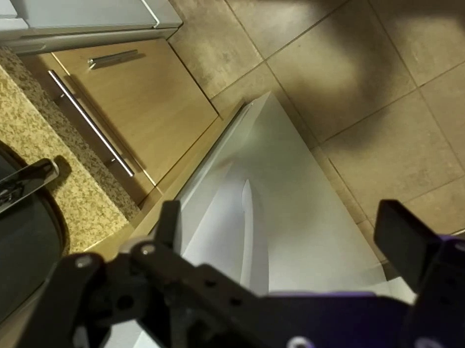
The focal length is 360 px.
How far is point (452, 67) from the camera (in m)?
1.089
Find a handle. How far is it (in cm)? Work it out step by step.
Pixel: (67, 94)
Edges: (48, 70), (132, 176)
Apparent size = √((132 − 48)² + (176 − 70)²) = 135 px
Physical size ≈ 21.7 cm
Depth = focal length × physical size ÷ apparent size = 360 × 21.7 ÷ 135 = 57.9 cm
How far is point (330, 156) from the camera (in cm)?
126.2
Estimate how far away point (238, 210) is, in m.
0.505
